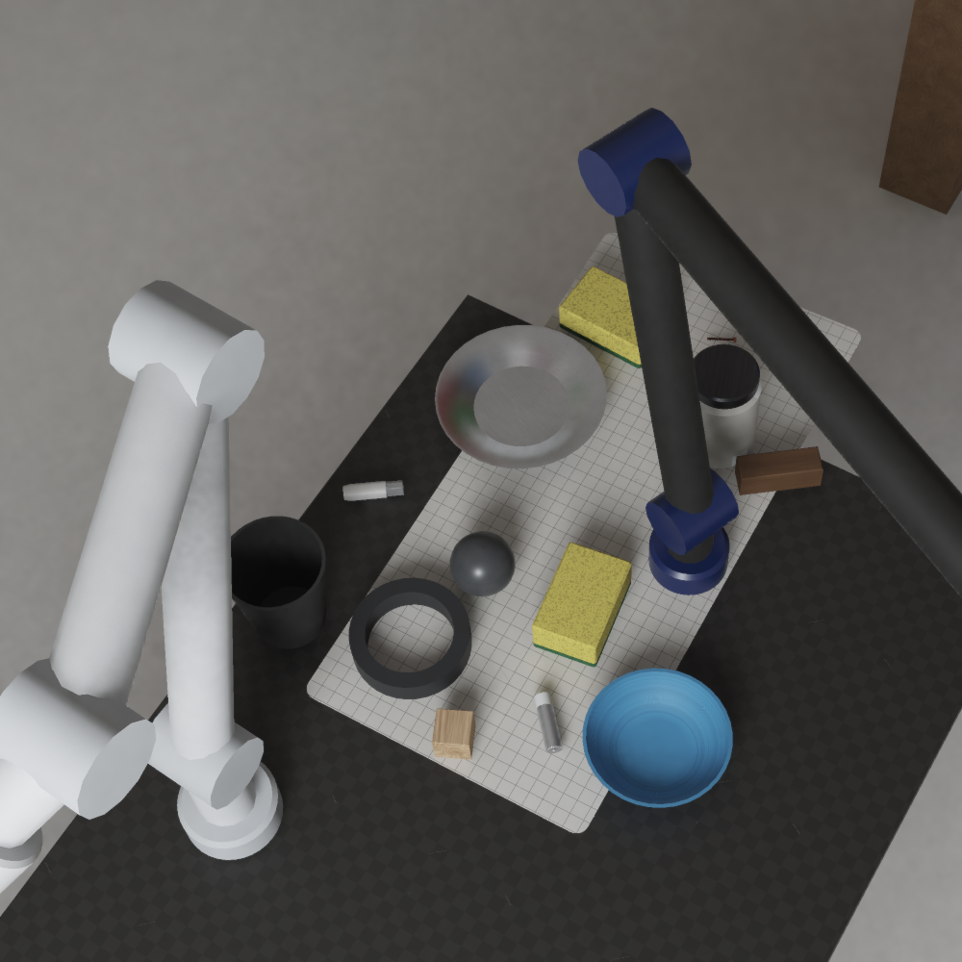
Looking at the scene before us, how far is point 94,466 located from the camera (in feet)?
9.158

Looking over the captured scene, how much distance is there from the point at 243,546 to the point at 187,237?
61.60 inches

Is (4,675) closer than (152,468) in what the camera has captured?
No

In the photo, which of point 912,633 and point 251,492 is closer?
point 912,633

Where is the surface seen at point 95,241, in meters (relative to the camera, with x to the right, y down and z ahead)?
(-0.636, -0.395, 3.016)

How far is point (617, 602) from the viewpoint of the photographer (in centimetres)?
155.1

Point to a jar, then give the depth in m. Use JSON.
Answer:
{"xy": [728, 401], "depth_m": 1.549}

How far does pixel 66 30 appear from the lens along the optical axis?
3269mm

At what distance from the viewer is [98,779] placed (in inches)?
38.59

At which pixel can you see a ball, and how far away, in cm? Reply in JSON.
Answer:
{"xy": [482, 564], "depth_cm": 154.9}

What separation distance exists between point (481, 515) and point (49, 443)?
4.460 ft

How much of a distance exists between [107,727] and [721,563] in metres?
0.713

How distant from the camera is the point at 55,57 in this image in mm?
3237

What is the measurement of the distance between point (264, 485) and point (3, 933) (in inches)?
52.73

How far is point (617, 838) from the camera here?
4.838 feet

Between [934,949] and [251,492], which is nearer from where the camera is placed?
[934,949]

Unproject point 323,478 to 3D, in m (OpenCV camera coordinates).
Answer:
(-0.237, -0.004, 2.755)

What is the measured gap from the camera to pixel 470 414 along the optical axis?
168.4 cm

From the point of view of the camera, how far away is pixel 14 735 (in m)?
0.982
